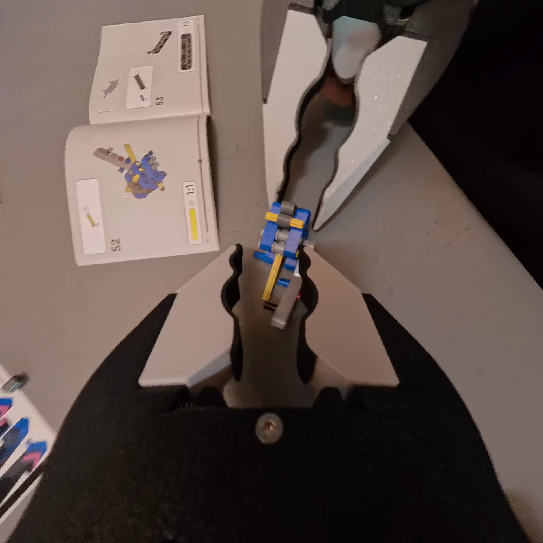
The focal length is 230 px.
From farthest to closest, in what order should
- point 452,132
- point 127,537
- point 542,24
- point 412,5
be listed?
point 452,132
point 542,24
point 412,5
point 127,537

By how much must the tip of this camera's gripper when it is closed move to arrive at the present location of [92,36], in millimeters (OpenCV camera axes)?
(-183, -225, 80)

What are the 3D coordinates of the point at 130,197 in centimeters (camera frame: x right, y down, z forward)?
(-10.4, -5.5, 16.8)

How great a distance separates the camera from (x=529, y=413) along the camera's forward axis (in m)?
0.14

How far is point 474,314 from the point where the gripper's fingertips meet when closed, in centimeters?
14.4

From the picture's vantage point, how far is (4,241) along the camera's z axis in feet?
0.57

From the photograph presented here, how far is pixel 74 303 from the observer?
0.527 feet

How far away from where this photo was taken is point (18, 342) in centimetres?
15.4

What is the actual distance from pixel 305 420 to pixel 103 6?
0.42 meters

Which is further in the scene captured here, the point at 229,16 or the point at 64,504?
the point at 229,16

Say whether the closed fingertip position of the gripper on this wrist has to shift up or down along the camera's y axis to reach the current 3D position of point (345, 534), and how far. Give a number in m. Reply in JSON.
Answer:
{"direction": "down", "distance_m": 0.057}

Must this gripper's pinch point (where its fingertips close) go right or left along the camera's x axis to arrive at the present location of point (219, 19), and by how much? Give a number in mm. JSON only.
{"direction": "left", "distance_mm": 55}

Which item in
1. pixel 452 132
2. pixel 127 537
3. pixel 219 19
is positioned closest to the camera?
pixel 127 537

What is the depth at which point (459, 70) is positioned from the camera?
16.6 cm

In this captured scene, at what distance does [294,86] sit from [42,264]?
210 mm

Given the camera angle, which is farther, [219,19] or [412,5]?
[219,19]

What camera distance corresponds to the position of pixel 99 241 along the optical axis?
0.17m

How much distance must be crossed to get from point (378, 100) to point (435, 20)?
3.5 cm

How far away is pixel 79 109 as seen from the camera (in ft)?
0.68

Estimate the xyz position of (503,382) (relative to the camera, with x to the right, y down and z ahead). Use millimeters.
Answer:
(145, 70, 142)

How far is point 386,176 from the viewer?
0.605 feet

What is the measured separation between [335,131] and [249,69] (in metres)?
0.11

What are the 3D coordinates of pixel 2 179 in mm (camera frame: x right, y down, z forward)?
(-222, -76, 188)

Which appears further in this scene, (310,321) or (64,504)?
(310,321)

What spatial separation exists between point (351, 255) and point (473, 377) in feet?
0.35

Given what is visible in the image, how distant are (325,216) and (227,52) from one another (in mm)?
209

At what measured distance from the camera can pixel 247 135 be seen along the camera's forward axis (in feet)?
0.65
